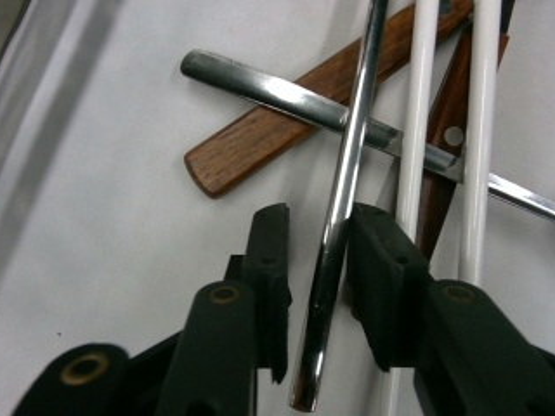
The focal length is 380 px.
The distance from the camera to the spoon near (x=300, y=99) is 105 mm.
The distance from the camera to the metal chopstick near (x=344, y=191) is 91 mm.
The distance from the camera to pixel (x=519, y=247) is 121 mm.
The distance from the camera to pixel (x=498, y=266) is 120 mm.
